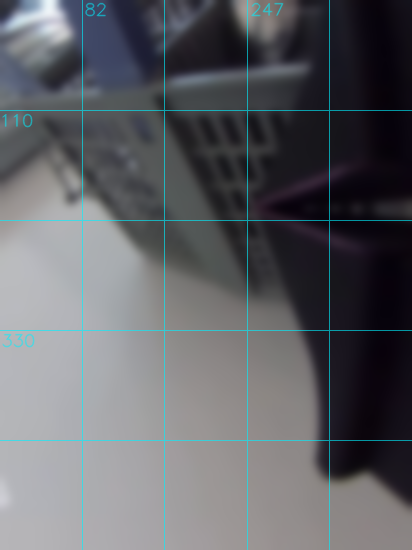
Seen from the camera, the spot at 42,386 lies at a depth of 19.4 cm.
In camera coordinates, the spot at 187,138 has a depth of 11.5 cm.
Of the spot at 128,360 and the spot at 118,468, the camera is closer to the spot at 118,468.
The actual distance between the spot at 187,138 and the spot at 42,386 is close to 15.7 cm.
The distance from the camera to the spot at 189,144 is 11.6 cm.
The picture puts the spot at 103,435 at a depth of 16.9 cm.
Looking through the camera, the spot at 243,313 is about 18.3 cm away.
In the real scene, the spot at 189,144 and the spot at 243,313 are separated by 9.3 cm, point to point.
